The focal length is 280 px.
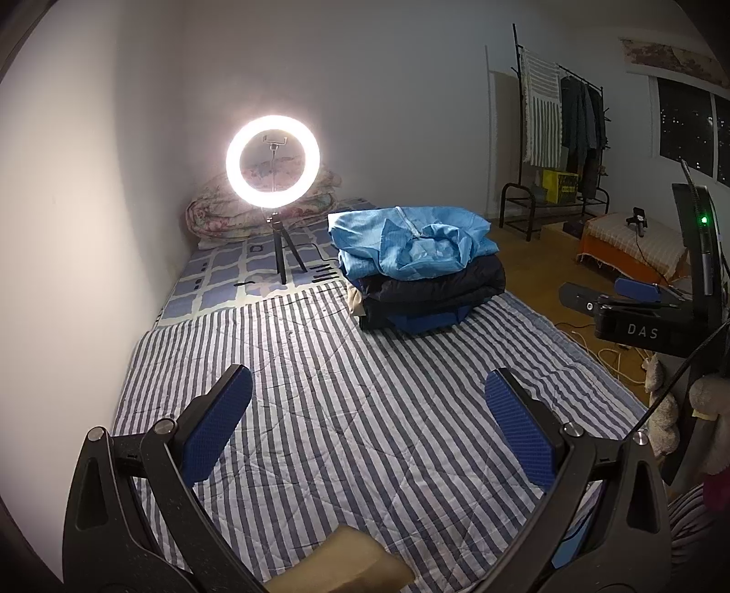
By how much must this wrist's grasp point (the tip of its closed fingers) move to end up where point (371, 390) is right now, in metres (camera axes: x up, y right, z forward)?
(-0.137, 0.014, 0.346)

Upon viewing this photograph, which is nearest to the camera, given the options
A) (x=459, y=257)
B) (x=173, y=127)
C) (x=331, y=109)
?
(x=459, y=257)

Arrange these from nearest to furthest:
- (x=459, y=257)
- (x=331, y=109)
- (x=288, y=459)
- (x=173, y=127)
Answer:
1. (x=288, y=459)
2. (x=459, y=257)
3. (x=173, y=127)
4. (x=331, y=109)

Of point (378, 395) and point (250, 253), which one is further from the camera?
point (250, 253)

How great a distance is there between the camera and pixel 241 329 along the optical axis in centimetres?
63.7

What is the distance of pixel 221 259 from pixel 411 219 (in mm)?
786

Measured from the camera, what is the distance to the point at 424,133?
1.700 meters

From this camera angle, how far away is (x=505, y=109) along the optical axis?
73.68 inches

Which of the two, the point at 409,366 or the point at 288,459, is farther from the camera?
the point at 409,366

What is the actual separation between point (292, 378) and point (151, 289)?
2.146ft

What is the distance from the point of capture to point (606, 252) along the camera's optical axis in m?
1.405

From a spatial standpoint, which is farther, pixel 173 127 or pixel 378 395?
pixel 173 127

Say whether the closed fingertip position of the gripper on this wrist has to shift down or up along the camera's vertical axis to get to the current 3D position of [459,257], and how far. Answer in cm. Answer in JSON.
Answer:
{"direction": "up", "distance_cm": 10.0}

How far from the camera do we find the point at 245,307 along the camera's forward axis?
722 mm

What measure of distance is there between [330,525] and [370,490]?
0.246ft

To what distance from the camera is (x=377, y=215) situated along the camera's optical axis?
2.101 ft

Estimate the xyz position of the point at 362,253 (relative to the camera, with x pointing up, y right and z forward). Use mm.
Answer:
(75, -3, 528)

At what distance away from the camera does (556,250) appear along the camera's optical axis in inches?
73.94

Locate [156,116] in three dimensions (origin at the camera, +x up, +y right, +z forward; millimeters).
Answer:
(726, -852, 753)

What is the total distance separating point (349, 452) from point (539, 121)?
2683 mm

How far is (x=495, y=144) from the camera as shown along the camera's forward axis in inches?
79.30

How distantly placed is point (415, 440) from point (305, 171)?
2.356 feet

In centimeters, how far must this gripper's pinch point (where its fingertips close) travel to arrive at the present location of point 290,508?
31.1

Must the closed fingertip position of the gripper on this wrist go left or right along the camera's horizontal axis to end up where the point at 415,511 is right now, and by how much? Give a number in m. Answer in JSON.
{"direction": "right", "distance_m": 0.067}

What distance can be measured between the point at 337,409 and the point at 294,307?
0.347 meters

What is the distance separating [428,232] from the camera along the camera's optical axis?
1.911 ft

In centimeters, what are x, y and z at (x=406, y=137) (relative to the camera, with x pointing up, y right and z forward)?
(103.5, 28.5, 166.9)
